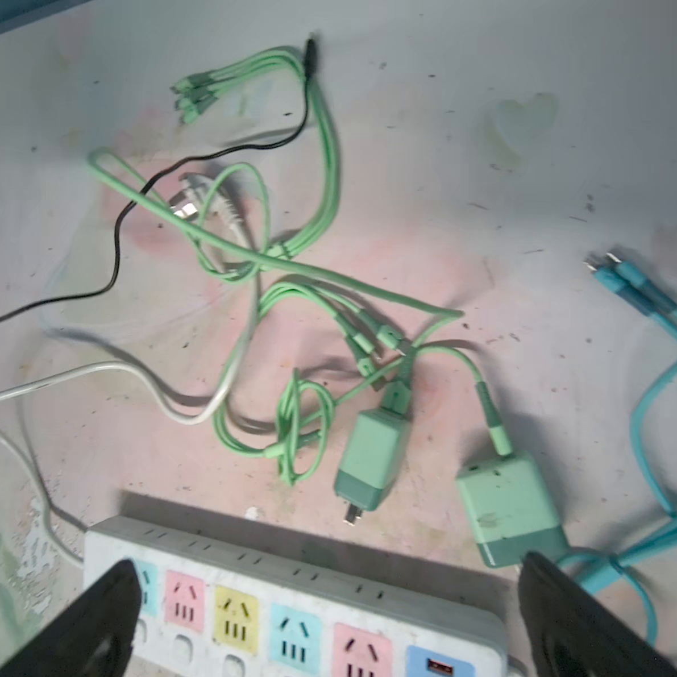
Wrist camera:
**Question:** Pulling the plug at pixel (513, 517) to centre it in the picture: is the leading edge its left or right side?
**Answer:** left

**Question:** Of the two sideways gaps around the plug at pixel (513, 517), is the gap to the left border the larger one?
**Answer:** yes

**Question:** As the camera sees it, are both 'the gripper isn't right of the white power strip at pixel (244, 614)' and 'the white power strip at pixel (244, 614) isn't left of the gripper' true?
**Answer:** no

